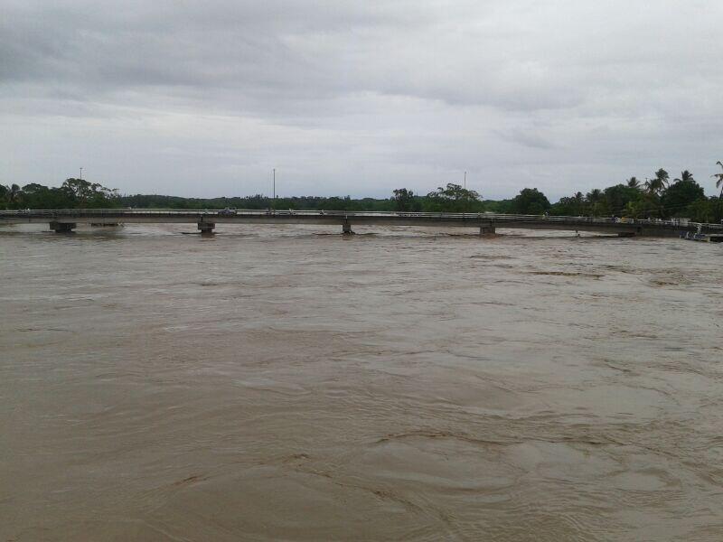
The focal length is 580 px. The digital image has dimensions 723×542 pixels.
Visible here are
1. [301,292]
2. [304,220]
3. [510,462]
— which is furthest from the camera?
[304,220]

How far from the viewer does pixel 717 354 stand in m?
12.0

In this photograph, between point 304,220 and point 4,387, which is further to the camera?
point 304,220

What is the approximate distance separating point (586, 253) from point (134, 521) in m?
48.0

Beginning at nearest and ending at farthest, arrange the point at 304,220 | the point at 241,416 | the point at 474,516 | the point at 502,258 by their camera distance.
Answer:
the point at 474,516, the point at 241,416, the point at 502,258, the point at 304,220

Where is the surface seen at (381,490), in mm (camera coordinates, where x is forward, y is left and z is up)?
(5828, -205, -2217)

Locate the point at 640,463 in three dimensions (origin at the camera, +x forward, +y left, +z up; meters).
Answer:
(6.50, -3.13, -2.17)

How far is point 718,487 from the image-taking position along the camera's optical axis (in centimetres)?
594

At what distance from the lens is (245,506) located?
18.1 ft

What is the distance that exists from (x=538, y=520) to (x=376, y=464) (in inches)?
72.2

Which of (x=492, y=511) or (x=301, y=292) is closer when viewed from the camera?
(x=492, y=511)

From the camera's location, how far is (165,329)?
14.0m

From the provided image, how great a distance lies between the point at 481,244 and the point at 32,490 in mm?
57283

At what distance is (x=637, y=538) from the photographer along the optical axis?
5.01m

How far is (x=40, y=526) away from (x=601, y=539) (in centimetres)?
493

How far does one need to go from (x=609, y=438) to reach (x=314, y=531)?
412 cm

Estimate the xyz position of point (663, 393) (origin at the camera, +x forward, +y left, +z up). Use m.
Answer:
(9.19, -4.80, -1.94)

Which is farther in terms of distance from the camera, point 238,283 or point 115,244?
point 115,244

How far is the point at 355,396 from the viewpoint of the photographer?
28.9 feet

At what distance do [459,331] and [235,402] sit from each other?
7093 mm

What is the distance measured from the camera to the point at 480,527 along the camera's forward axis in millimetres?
5188

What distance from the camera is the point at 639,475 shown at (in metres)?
6.20

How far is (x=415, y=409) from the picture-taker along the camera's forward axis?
8.22 metres
